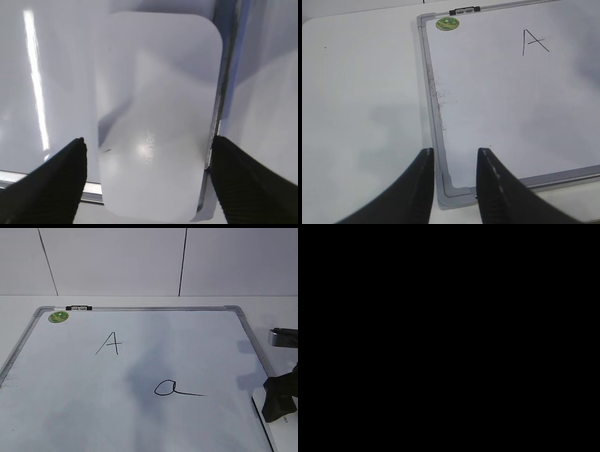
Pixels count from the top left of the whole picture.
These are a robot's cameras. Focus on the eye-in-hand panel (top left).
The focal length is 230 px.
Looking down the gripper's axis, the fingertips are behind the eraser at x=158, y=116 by 0.5 centimeters.
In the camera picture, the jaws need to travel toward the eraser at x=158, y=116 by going up.
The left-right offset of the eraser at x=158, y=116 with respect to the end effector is 0.6 centimeters to the right.
